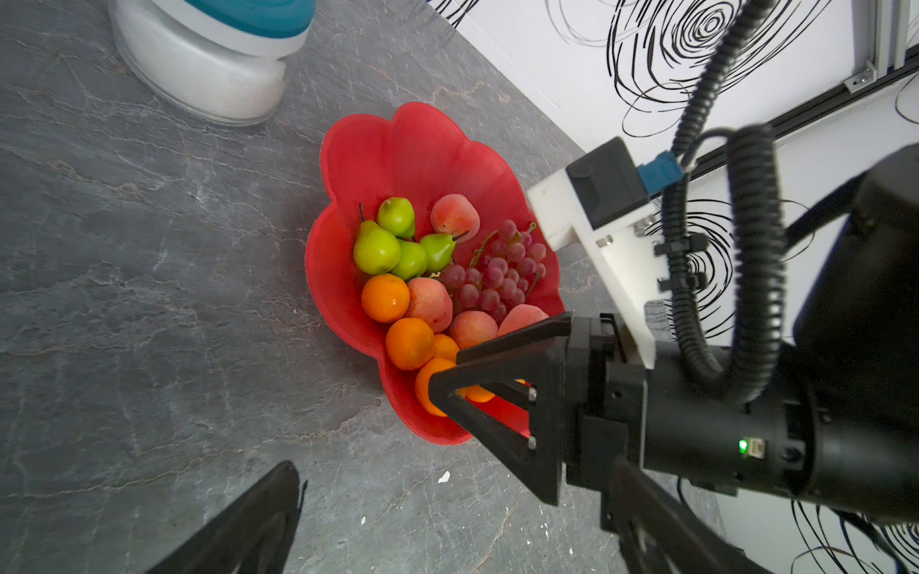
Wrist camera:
* **range the green pear near (378, 249) to the fruit bowl near (413, 156):** 10.6 cm
* **the green pear near (378, 249) est. width:** 3.0 cm
* **farther from viewpoint the teal lid vs the fruit bowl:** The fruit bowl
